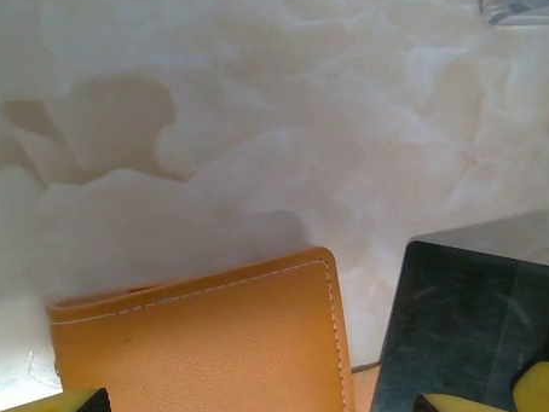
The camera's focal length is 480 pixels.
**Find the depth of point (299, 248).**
14.0 cm

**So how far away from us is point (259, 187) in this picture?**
13.4 cm

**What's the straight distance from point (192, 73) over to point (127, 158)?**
2.8 cm

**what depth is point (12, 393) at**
11.8 cm

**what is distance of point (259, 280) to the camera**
12.3 cm

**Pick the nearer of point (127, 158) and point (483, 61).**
point (127, 158)

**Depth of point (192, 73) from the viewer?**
12.4 cm

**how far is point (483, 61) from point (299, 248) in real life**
8.3 cm

